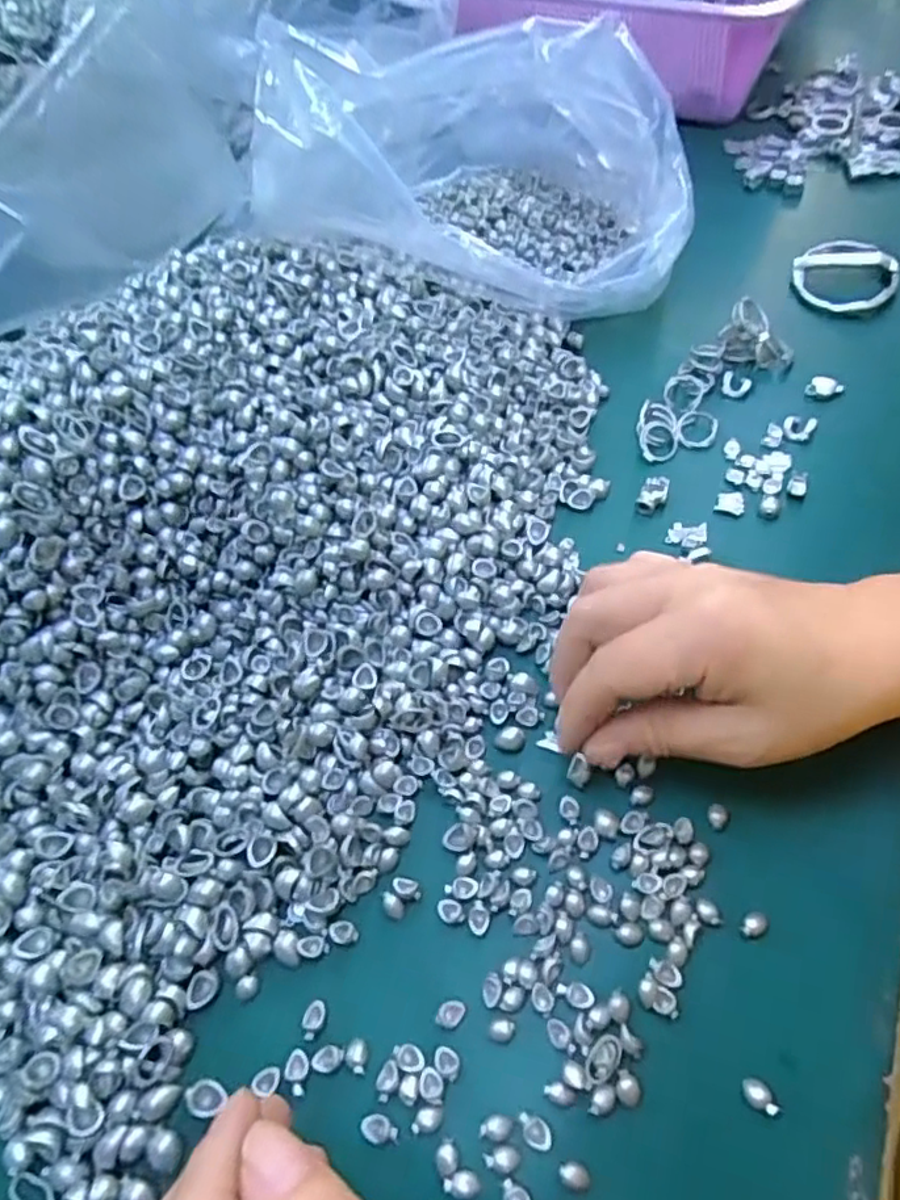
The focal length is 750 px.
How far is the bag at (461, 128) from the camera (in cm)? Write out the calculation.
Opposite edges: (250, 173), (690, 173)
Real size ≈ 25.6 cm
Size in the image = 690 - 250 = 440 px
Depth = focal length · real size / size in the image = 750 · 25.6 / 440 = 43.6 cm
